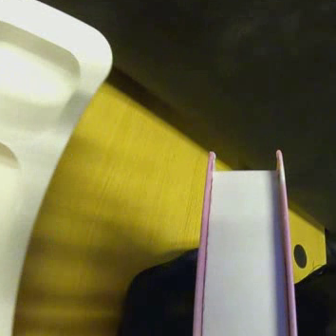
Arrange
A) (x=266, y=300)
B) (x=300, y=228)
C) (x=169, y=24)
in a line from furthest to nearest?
(x=300, y=228)
(x=169, y=24)
(x=266, y=300)

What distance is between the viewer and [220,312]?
9.6 cm

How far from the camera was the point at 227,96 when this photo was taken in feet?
1.084

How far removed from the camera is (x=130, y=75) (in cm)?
34.0

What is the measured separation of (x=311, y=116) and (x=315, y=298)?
0.242 meters

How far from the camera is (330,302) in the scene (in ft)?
0.847

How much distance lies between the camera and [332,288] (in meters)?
0.270

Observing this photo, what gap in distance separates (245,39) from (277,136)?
173 millimetres

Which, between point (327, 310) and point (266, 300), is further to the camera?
point (327, 310)

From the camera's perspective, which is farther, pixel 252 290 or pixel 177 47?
pixel 177 47

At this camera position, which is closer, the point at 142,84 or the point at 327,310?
the point at 327,310

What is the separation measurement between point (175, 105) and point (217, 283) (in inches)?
11.68

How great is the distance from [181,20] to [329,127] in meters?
0.224

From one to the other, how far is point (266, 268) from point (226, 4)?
23.0cm

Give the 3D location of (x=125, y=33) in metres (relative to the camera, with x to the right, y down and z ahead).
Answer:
(-0.050, -0.150, 0.274)

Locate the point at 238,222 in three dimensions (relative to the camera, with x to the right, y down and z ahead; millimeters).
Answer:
(30, 26, 124)

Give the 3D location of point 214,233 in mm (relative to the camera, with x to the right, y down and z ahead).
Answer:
(19, 31, 123)

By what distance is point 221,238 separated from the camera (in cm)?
12.0

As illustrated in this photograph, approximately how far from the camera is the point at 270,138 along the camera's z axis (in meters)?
0.386

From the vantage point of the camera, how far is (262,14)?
0.715 ft

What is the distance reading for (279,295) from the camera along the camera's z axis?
0.095 metres

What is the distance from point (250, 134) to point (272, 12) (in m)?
0.207

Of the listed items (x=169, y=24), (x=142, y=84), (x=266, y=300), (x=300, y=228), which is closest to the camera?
(x=266, y=300)
